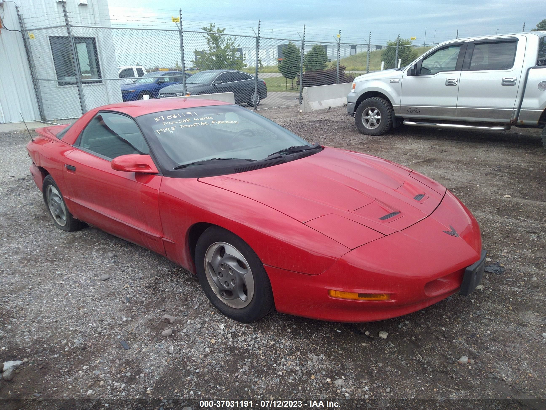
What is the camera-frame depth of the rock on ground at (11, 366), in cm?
226.0
